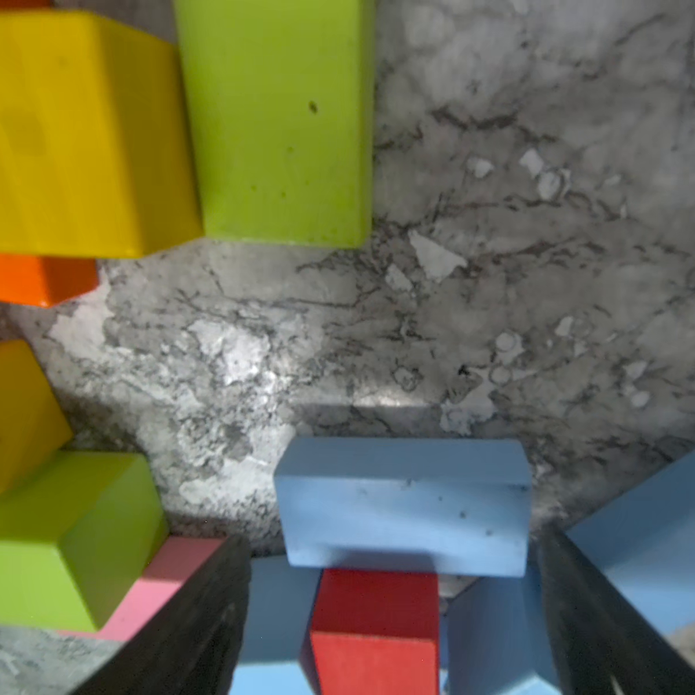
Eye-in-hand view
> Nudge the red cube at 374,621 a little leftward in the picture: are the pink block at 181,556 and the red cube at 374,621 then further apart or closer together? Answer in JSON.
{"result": "closer together"}
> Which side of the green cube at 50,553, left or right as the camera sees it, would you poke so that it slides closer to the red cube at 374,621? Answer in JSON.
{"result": "left"}
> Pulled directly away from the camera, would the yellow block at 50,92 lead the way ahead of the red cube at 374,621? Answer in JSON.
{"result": "no"}
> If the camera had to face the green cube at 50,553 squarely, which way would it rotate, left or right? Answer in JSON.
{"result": "left"}
